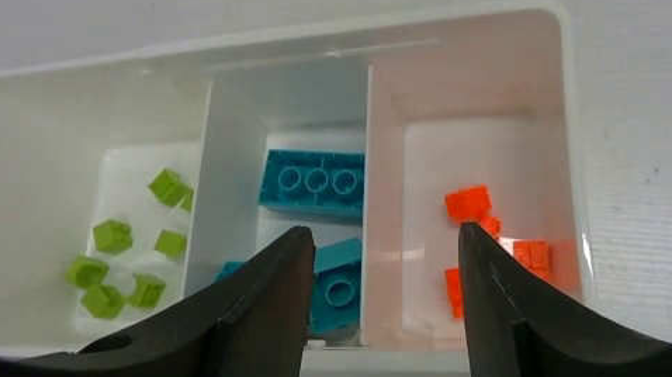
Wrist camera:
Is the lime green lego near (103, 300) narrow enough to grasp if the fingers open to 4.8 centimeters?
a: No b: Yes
b: Yes
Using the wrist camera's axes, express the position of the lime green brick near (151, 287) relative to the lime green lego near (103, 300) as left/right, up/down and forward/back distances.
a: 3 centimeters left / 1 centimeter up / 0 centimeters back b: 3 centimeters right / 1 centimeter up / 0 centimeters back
b: 3 centimeters right / 1 centimeter up / 0 centimeters back
